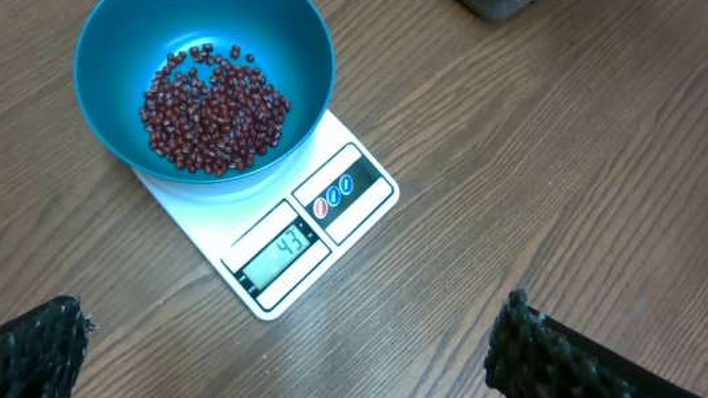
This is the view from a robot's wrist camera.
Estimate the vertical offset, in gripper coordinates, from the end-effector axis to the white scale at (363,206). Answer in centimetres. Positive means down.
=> 10.6
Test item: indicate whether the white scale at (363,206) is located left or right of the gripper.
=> right
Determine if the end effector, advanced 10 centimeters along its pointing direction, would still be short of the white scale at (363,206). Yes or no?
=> Yes.
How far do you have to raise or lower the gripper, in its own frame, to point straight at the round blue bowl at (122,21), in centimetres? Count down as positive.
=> -3.3
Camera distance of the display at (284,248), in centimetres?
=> 32.7
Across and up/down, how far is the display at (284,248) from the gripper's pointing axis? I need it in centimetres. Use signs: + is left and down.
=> [0.9, 12.5]
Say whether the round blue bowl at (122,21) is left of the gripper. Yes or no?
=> Yes.
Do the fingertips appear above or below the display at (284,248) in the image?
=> Below.
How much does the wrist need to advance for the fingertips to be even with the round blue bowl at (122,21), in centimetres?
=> 24.6
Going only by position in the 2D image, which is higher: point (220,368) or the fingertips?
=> The fingertips.
